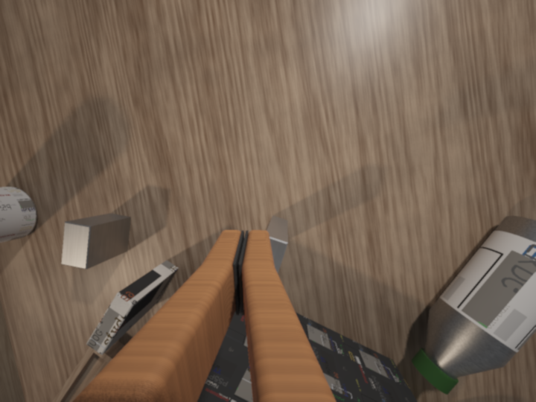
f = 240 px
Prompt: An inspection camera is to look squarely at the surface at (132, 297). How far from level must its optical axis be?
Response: 0 deg

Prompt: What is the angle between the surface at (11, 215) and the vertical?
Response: 0 deg

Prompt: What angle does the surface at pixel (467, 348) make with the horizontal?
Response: 38 deg

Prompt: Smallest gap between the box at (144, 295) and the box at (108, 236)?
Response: 1.5 inches

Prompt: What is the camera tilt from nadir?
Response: 7 deg

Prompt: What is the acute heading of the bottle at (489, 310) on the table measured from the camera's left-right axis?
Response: 56 deg

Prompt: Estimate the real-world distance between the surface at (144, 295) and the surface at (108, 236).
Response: 2.7 inches

